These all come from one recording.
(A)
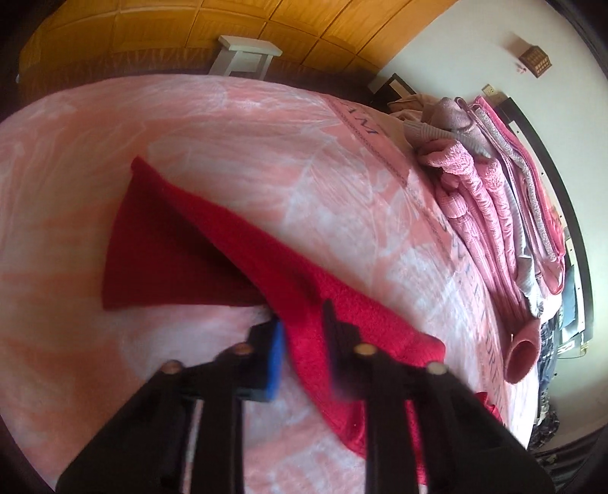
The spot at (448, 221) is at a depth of 324mm.
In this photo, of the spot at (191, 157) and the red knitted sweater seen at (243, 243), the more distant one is the spot at (191, 157).
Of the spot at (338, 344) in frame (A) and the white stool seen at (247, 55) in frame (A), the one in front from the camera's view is the spot at (338, 344) in frame (A).
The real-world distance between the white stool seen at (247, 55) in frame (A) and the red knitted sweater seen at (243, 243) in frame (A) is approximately 1181mm.
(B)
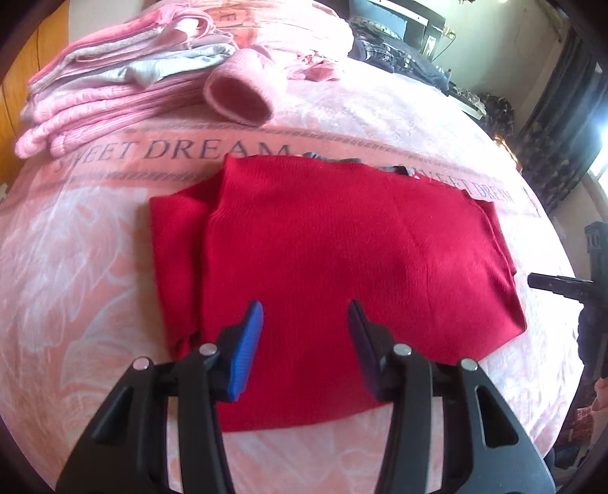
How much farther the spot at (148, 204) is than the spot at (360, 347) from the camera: 121mm.
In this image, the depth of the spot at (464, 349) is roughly 191mm.
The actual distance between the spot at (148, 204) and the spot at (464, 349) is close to 377mm.
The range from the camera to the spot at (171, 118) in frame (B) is 292mm.
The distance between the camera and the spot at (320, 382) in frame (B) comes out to 156mm.
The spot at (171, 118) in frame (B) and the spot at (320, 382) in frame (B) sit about 413mm from each other.
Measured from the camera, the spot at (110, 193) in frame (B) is 202mm away.
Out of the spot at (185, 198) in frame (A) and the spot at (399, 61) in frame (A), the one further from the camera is the spot at (399, 61) in frame (A).
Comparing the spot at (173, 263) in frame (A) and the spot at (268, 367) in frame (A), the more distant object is the spot at (173, 263) in frame (A).
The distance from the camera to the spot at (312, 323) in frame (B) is 179mm.
